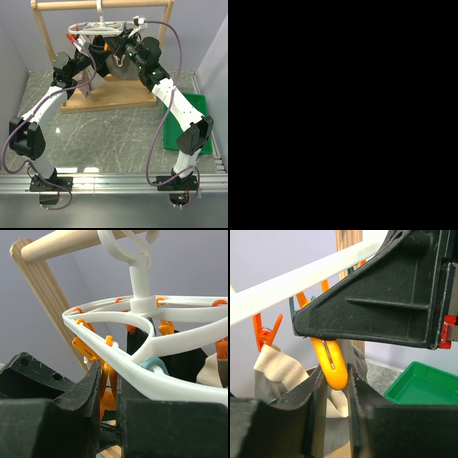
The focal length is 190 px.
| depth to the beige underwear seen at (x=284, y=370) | 230 mm. |
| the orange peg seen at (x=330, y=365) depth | 119 mm. |
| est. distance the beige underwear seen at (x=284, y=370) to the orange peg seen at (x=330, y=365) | 130 mm. |
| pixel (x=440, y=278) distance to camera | 101 mm. |
